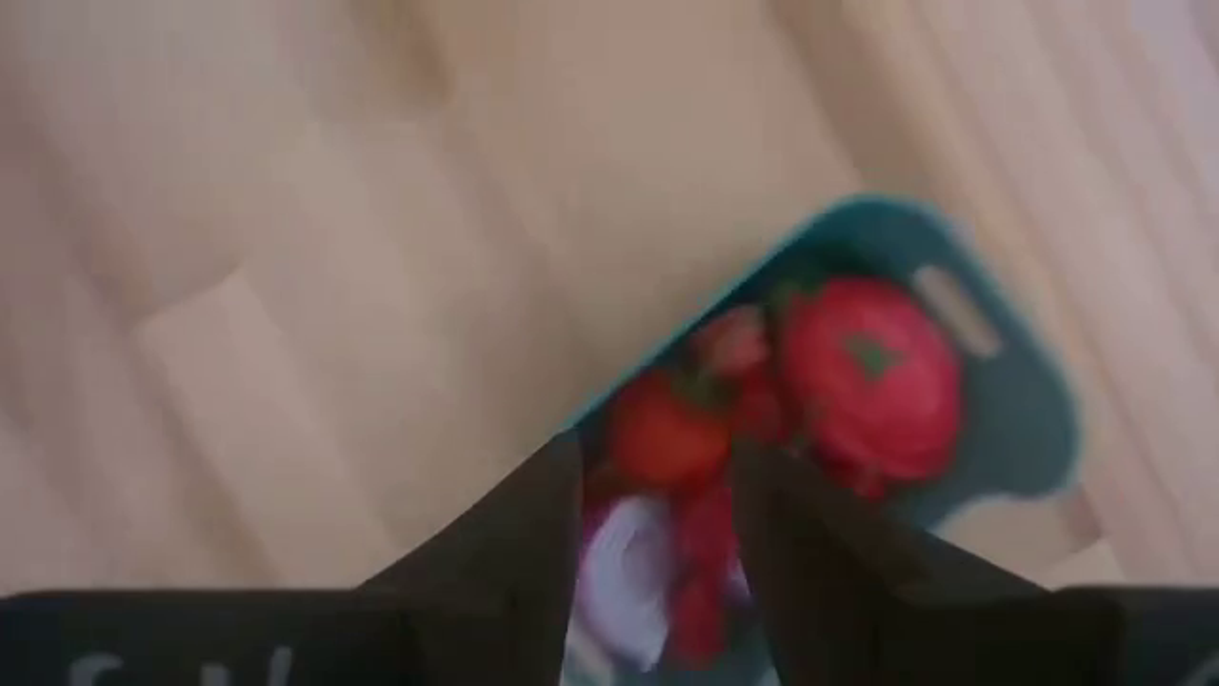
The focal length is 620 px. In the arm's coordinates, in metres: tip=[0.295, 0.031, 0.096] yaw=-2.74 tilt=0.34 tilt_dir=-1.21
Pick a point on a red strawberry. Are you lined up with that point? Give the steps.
Red strawberry: at (671, 437)
Where the gripper would land: (640, 406)
Offset right in the picture ≈ 0.009 m
Offset up in the picture ≈ -0.008 m
Picture right, in the arm's axes = (cos(yaw), sin(yaw)) = (cos(-2.74), sin(-2.74)) = (-0.920, -0.391)
Picture up, in the arm's axes = (-sin(yaw), cos(yaw)) = (0.391, -0.920)
Move = offset right × picture right + offset up × picture up = 0.009 × (-0.920, -0.391) + (-0.008) × (0.391, -0.920) = (-0.011, 0.004) m
New position = tip + move = (0.295, 0.031) + (-0.011, 0.004) = (0.284, 0.035) m
Distance to move = √((-0.011)² + 0.004²) = 0.012 m
Lined up (within 0.02 m)? 0.012 < 0.02, so yes
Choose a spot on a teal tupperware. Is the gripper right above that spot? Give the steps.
Teal tupperware: at (882, 237)
Where the gripper would land: (640, 406)
Offset right in the picture ≈ 0.067 m
Offset up in the picture ≈ 0.049 m
Picture right, in the arm's axes = (cos(yaw), sin(yaw)) = (cos(-2.74), sin(-2.74)) = (-0.920, -0.391)
Picture up, in the arm's axes = (-sin(yaw), cos(yaw)) = (0.391, -0.920)
Move = offset right × picture right + offset up × picture up = 0.067 × (-0.920, -0.391) + 0.049 × (0.391, -0.920) = (-0.042, -0.071) m
New position = tip + move = (0.295, 0.031) + (-0.042, -0.071) = (0.253, -0.040) m
Distance to move = √((-0.042)² + (-0.071)²) = 0.082 m
Lined up (within 0.02 m)? 0.082 ≥ 0.02, so no
